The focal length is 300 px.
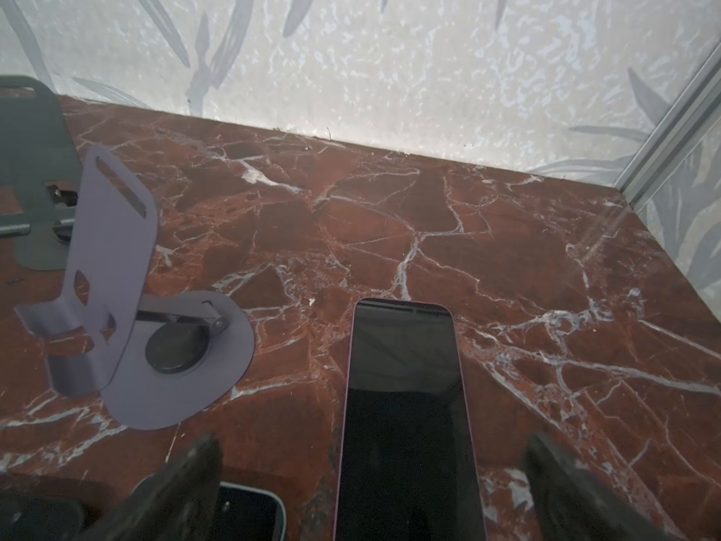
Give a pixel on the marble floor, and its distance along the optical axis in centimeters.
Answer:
(533, 261), 27.8 centimeters

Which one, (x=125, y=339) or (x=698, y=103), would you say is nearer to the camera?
(x=125, y=339)

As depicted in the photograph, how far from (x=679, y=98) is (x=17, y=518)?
62.7 centimetres

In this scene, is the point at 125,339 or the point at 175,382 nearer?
the point at 125,339

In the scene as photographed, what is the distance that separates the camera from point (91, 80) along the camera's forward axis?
0.423 meters

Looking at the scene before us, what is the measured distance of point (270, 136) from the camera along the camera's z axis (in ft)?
1.245

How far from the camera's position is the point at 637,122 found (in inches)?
14.56

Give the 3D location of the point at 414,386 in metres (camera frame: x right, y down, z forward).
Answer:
(0.033, 0.065, 0.181)

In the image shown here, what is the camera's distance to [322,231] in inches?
10.92

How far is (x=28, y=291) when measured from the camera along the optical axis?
210mm

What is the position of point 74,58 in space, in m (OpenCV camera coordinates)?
(-0.370, -0.256, 0.408)

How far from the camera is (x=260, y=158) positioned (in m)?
0.345

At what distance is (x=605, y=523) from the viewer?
6.1 cm

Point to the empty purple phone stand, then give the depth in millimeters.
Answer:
(110, 290), 128 millimeters

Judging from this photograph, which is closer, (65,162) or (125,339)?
(125,339)

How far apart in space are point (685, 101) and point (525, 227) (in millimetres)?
245

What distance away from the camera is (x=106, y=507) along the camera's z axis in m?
0.141

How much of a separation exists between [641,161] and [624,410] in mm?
347

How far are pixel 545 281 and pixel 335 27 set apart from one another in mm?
341
